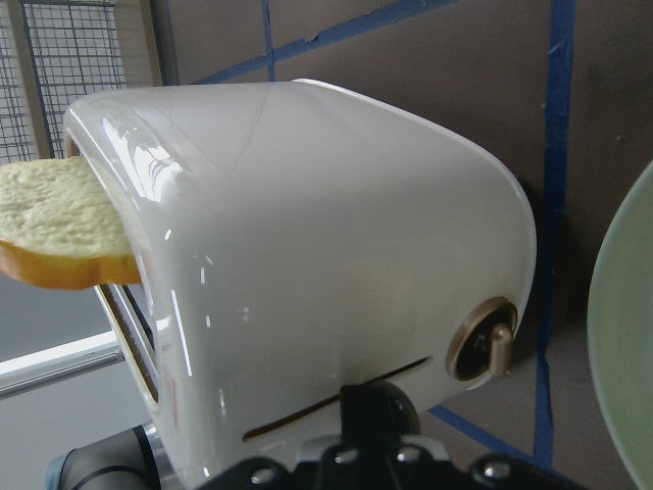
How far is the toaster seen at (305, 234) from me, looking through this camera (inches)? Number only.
5.9
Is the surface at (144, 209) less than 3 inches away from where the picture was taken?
No
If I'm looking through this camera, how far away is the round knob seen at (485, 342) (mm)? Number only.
190
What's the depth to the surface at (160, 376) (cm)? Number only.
16.3
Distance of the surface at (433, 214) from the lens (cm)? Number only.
17.5
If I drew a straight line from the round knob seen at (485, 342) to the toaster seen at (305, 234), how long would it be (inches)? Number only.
3.6
